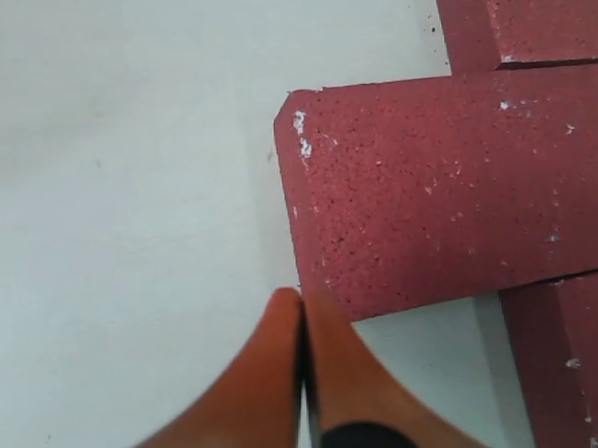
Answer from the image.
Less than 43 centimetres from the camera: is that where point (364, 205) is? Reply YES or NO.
YES
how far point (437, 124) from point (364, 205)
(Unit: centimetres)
About 6.3 centimetres.
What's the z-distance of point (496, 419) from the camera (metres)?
Around 0.302 metres.
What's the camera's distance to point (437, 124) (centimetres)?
Point (437, 124) sits about 26.3 centimetres away.
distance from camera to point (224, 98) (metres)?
0.291 metres.
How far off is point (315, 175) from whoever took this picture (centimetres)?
24.4 centimetres or so.
